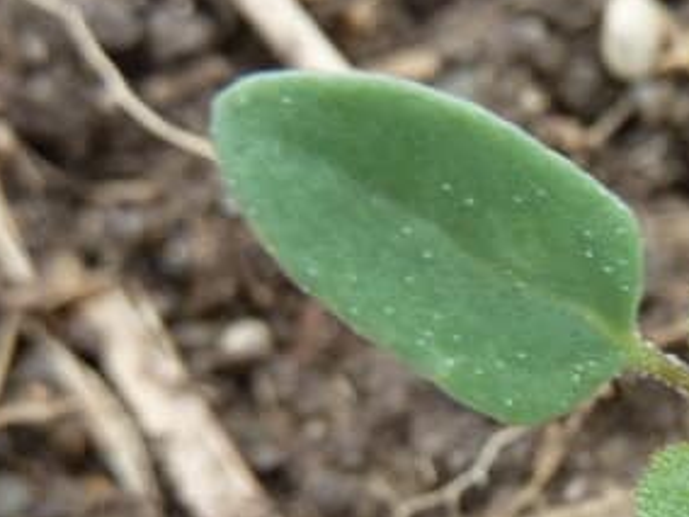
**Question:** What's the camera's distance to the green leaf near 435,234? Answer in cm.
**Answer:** It's 9 centimetres away.

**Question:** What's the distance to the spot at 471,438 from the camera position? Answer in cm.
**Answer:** It's roughly 11 centimetres from the lens.

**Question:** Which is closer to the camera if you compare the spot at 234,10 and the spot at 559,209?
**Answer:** The spot at 559,209.

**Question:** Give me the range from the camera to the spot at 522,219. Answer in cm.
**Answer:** It's 9 centimetres away.

